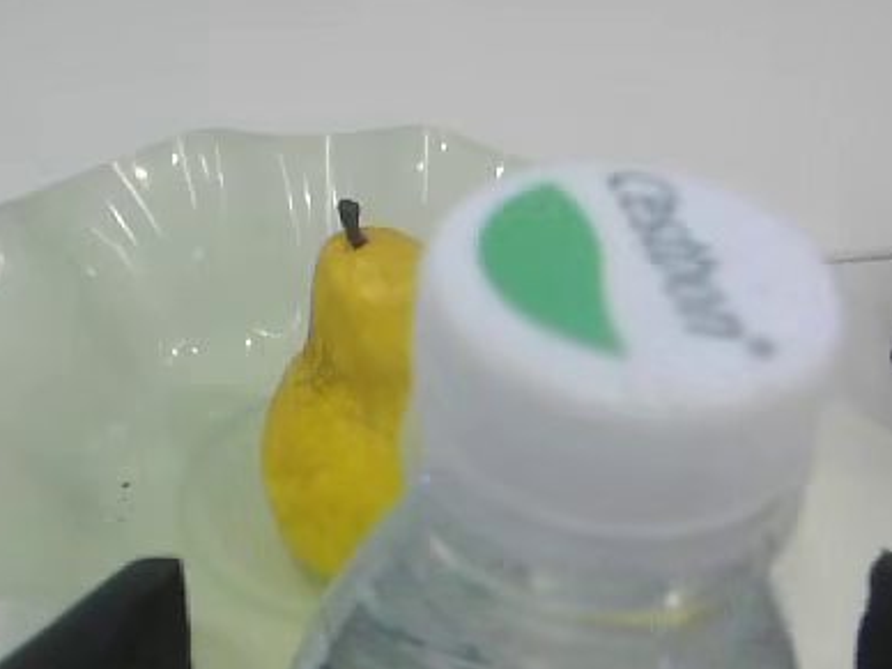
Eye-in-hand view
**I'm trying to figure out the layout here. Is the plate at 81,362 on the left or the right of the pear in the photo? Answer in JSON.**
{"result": "left"}

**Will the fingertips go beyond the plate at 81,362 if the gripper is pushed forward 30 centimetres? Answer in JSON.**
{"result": true}

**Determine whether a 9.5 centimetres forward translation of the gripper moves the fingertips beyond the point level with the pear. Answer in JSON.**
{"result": false}

